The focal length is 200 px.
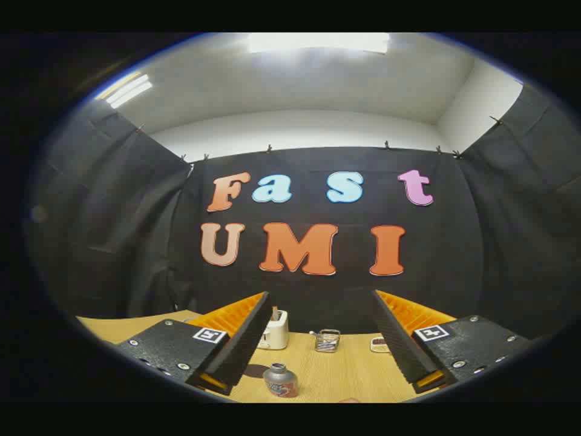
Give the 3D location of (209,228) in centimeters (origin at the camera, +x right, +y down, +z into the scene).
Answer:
(-50.2, 6.9, 114.5)

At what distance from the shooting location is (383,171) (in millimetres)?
1001

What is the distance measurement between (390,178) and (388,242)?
0.416 metres

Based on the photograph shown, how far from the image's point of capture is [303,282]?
910mm

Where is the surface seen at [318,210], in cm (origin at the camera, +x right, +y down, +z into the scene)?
(14.0, -4.5, 101.2)

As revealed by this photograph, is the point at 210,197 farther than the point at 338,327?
Yes

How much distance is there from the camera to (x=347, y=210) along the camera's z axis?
0.977 meters

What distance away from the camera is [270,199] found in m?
1.099

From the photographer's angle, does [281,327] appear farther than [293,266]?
No

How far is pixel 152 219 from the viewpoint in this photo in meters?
1.010

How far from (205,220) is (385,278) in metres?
1.091

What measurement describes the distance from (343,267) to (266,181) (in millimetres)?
697

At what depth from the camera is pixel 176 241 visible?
43.61 inches

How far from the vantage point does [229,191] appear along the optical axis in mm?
1192

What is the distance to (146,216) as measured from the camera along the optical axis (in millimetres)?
965

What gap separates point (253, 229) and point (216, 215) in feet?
0.927

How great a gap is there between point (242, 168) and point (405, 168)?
100.5 cm

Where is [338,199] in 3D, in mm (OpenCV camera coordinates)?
(244, -112, 1002)

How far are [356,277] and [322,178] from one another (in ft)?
2.033

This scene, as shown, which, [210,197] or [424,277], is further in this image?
[210,197]

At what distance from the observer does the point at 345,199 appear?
99.8 centimetres
